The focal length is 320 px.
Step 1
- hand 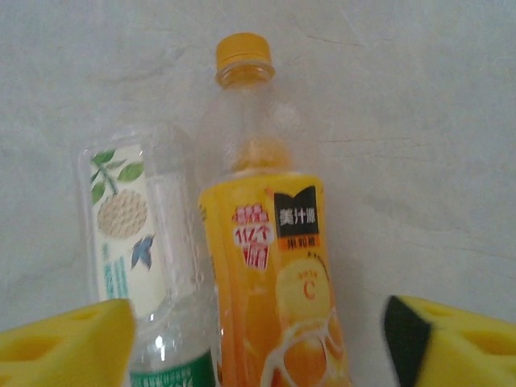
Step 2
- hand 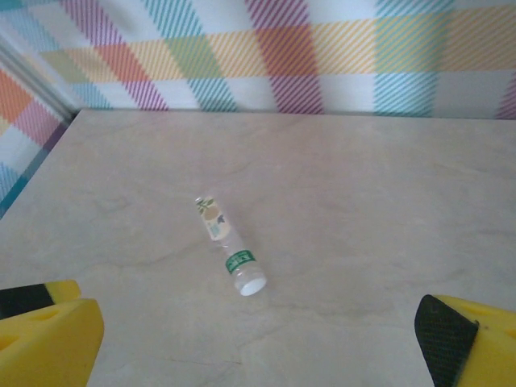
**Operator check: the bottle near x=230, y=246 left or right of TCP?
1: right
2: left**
2

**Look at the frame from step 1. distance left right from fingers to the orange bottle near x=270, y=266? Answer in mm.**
right: 5 mm

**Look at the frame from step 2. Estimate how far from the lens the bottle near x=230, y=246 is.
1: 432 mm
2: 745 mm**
1

